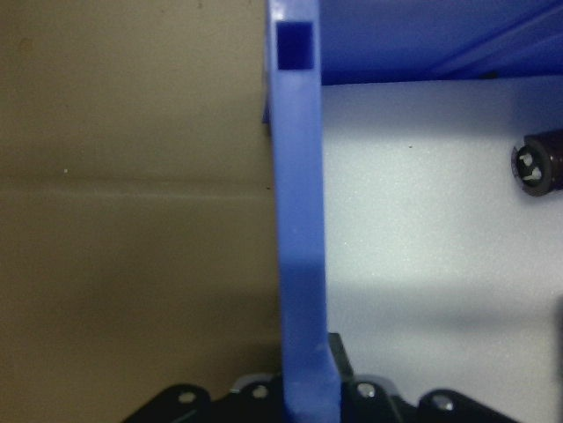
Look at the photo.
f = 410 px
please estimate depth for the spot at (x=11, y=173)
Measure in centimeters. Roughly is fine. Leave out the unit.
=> 23
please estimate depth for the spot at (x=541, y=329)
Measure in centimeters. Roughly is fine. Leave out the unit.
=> 25
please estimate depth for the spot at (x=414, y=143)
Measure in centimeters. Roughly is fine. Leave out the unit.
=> 23
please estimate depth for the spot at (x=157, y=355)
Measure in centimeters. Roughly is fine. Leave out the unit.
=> 26
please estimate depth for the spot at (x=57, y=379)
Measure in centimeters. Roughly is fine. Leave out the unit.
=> 26
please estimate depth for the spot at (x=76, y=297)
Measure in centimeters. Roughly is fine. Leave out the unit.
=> 25
